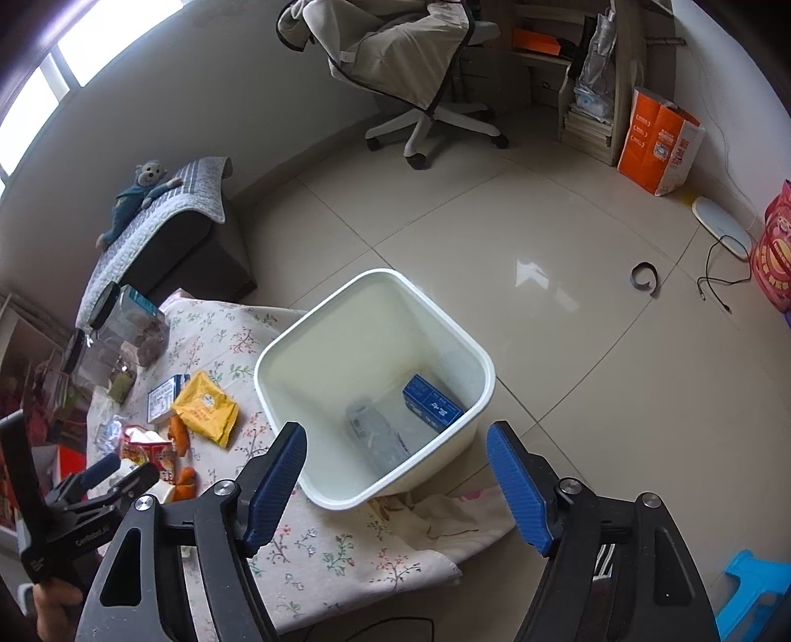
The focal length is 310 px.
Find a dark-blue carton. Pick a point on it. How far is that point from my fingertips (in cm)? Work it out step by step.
Where the fingertips would meet: at (399, 431), depth ~ 12.9 cm
Dark-blue carton: at (430, 403), depth ~ 48.9 cm
Forward = object depth - fingertip depth = 48.9 - 12.9 = 36.0 cm
Right of the fingertips ~ 5.3 cm
Down from the fingertips ~ 5.5 cm
Distance = sqrt(forward**2 + right**2 + down**2) = sqrt(36.0**2 + 5.3**2 + 5.5**2) = 36.8 cm
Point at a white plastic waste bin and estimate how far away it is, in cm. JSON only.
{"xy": [297, 341], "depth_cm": 37.5}
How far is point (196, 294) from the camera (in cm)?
73.1
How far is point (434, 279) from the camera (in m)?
0.686
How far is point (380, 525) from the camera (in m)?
0.320
